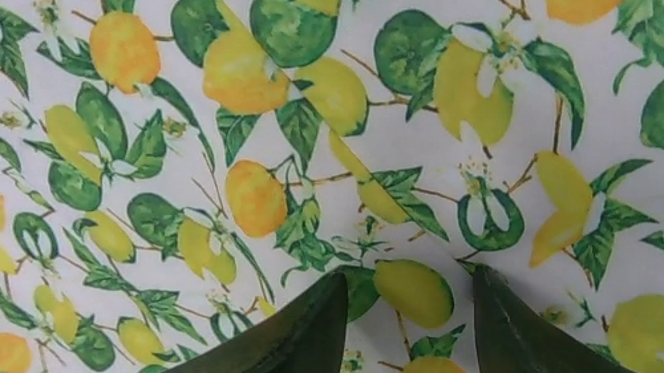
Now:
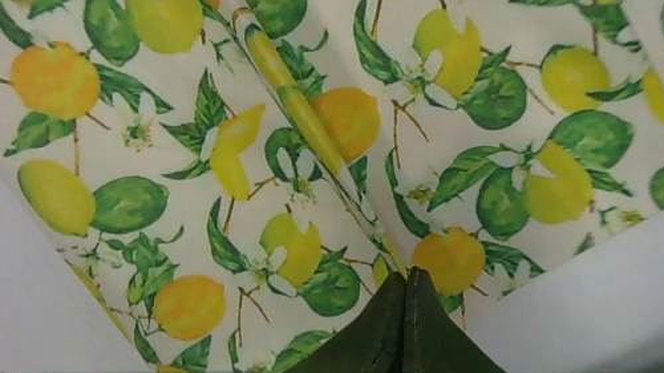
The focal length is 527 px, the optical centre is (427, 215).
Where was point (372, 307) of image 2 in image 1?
on the gripper
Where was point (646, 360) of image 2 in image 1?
out of view
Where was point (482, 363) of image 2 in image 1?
on the gripper
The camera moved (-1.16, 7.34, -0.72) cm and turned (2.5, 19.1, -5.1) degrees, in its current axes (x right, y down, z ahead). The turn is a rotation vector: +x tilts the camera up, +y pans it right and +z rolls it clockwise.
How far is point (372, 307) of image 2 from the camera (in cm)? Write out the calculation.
In image 1: it moves with the camera, so can't triangulate
Estimated depth ≈ 11.4 cm
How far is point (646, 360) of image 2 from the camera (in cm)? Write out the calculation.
In image 1: out of view, so can't triangulate
Estimated depth ≈ 18.5 cm
